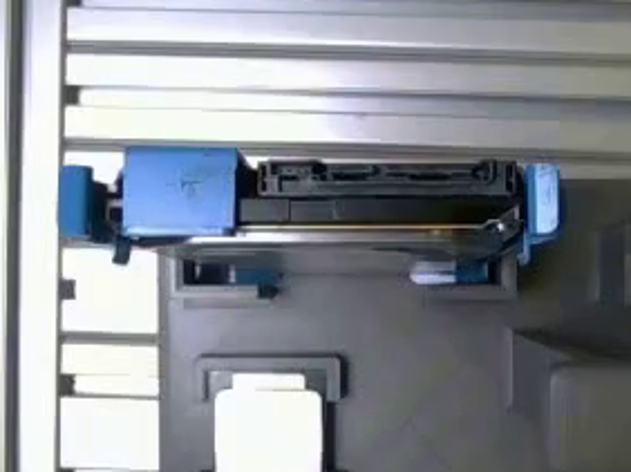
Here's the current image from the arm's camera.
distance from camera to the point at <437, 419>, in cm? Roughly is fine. 35 cm.
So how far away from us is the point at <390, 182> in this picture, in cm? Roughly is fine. 21 cm.
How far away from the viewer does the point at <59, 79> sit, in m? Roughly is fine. 0.38 m.
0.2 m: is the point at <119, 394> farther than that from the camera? Yes.
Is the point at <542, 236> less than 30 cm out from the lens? Yes.
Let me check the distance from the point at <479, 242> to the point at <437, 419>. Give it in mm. 145 mm.
